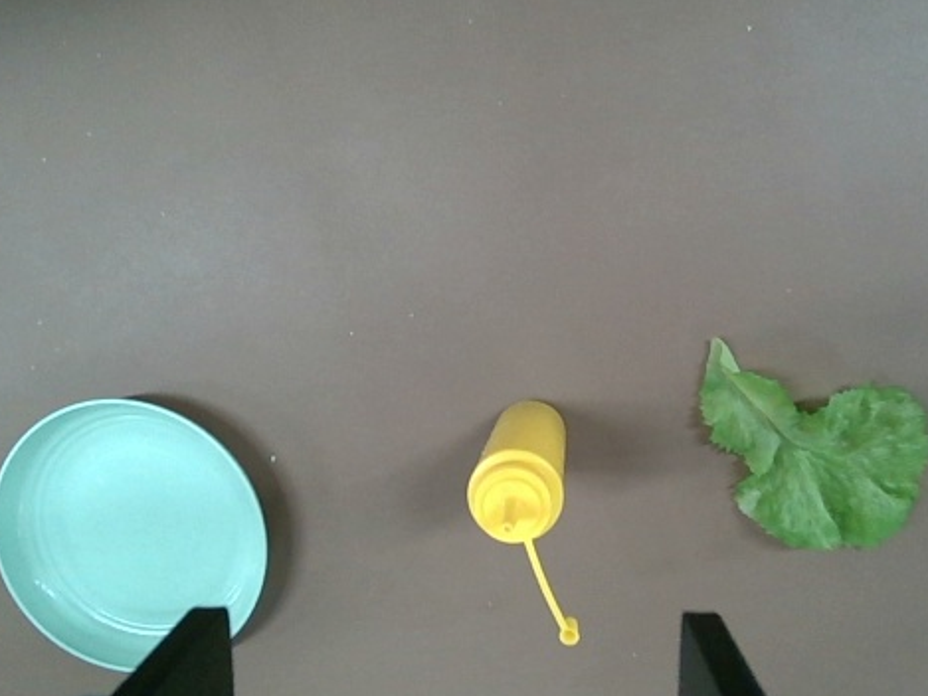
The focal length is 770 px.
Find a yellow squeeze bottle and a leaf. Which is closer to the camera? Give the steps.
Yellow squeeze bottle: pixel (519, 475), depth ≈ 36.9 cm
Leaf: pixel (835, 471), depth ≈ 49.4 cm
Comparison: 36.9 < 49.4
Closer to the camera: yellow squeeze bottle
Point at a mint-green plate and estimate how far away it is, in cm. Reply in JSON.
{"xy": [123, 517], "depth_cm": 54.3}
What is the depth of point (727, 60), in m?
0.471
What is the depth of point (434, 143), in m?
0.494
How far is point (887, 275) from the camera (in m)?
0.482
